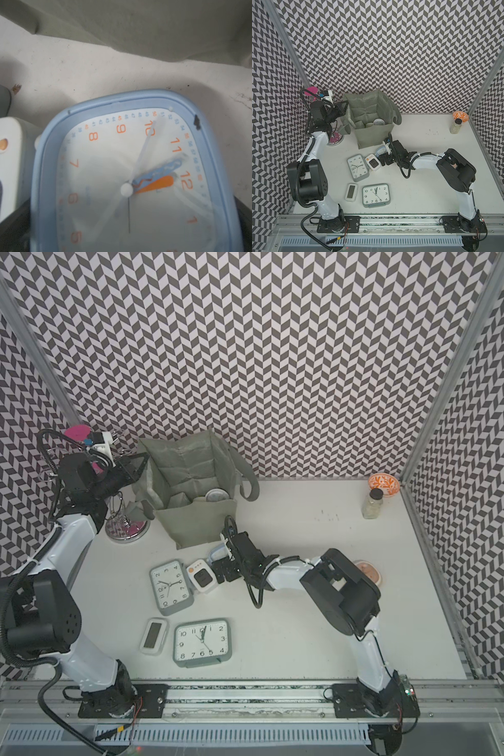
**Question:** Which direction and how far sideways to align the fingertips with the blue alarm clock at pixel (130, 172) (centimetres)?
**Answer:** Right: 0.7 cm

**Question:** Is the blue alarm clock at pixel (130, 172) higher or lower than the gripper's aim point in the wrist camera, and by what distance (centimetres)?
**Answer:** Up: 1.8 cm

